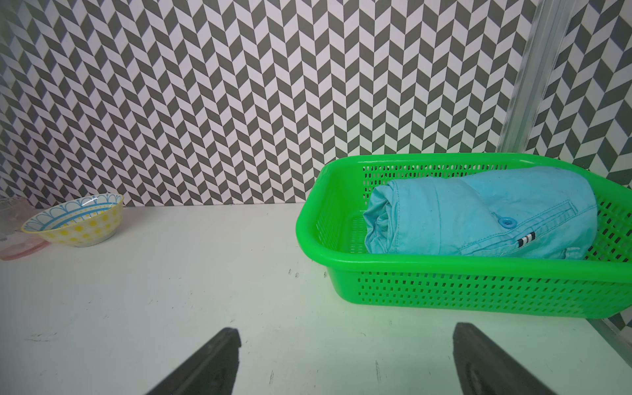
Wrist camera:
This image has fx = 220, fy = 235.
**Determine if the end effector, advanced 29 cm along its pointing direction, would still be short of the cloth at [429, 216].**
no

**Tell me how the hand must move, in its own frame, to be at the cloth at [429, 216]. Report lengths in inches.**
3.8 in right, 0.8 in down and 5.2 in forward

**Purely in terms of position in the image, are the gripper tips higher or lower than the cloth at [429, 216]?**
lower

